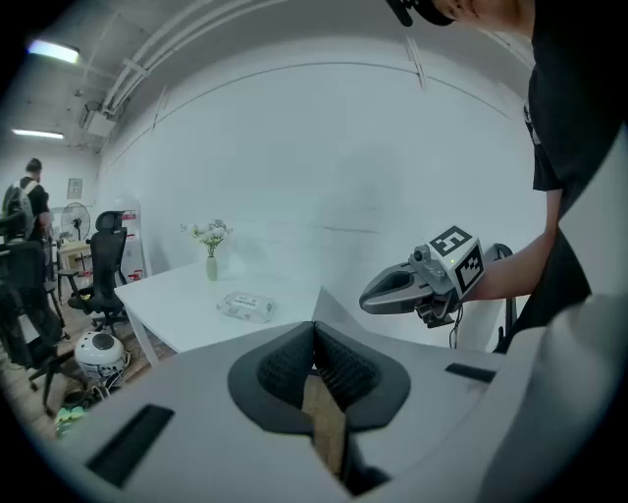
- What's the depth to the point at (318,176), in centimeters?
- About 74.3 centimeters.
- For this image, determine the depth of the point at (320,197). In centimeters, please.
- About 76.4 centimeters.
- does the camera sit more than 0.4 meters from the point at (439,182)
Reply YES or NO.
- YES.
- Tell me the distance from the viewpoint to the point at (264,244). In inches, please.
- About 34.2 inches.
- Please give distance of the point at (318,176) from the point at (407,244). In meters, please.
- About 0.605 meters.
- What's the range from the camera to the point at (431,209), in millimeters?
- About 670 millimeters.
